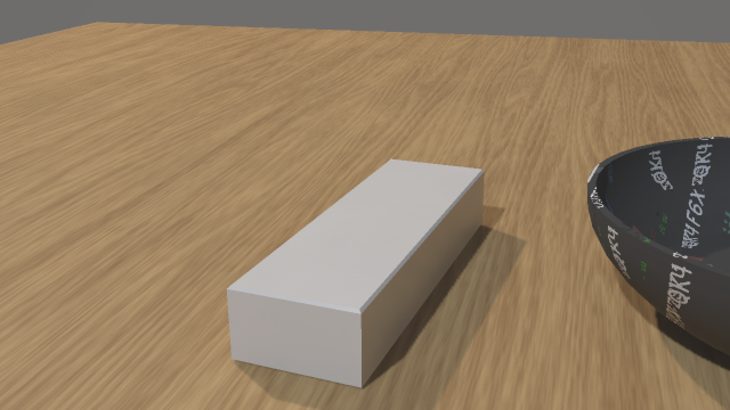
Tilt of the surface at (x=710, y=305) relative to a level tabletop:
71 deg
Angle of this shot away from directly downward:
70 deg
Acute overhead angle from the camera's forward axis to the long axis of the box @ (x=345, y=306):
22 deg
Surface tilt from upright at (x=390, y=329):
0 deg
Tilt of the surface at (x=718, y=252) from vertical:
90 deg
